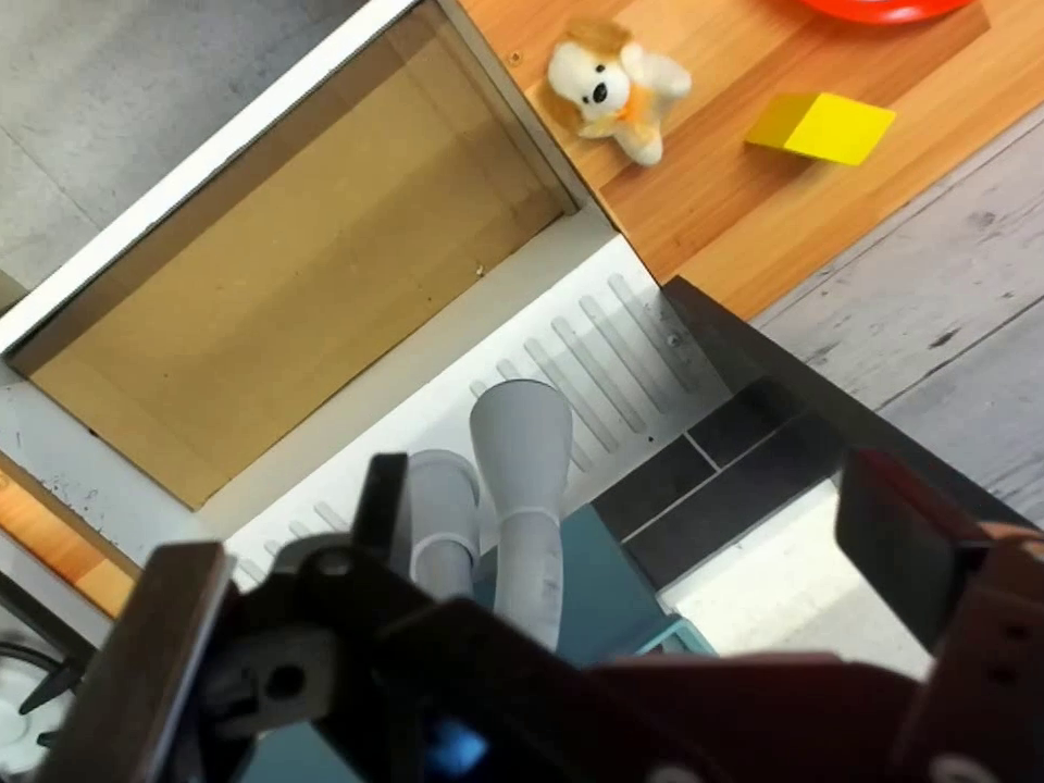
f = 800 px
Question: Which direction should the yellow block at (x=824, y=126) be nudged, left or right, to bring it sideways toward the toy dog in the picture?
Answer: Left

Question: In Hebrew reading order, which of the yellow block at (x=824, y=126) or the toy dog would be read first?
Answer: The yellow block

